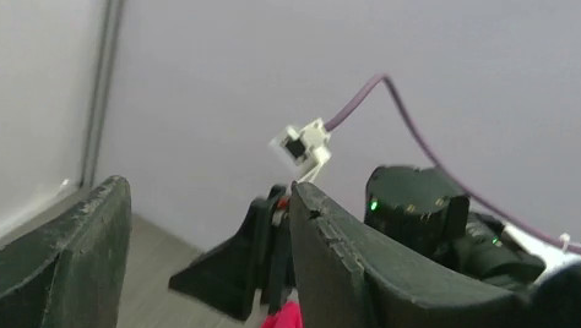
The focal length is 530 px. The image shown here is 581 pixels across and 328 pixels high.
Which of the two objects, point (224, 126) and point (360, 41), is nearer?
point (360, 41)

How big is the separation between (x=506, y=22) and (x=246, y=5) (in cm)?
39.3

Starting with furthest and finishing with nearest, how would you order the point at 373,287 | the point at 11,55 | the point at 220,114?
the point at 220,114, the point at 11,55, the point at 373,287

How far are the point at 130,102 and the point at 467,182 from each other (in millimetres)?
631

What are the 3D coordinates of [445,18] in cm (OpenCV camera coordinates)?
(22.3, -21.2, 79.0)

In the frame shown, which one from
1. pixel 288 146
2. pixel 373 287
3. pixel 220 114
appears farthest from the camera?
pixel 220 114

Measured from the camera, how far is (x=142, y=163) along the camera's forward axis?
1.07m

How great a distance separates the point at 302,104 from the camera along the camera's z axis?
909 mm

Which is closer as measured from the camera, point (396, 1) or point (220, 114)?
point (396, 1)

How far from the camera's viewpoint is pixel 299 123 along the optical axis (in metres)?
0.92

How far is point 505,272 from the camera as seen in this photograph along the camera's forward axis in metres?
0.44

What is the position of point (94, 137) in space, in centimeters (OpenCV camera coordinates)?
(-41.3, -5.5, 107.5)

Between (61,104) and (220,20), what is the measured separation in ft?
1.12

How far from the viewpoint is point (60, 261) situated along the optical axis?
0.08 m

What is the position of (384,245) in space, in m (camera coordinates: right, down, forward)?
(0.016, 0.014, 0.097)

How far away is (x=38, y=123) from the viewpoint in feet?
2.99

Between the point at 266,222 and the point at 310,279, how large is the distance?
31.5 centimetres

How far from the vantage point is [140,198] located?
3.622ft

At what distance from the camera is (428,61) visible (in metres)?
0.82

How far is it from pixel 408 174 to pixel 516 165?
483 mm

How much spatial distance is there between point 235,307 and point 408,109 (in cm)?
50.9

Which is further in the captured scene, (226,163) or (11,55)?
(226,163)

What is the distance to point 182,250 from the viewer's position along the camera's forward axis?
104.4cm
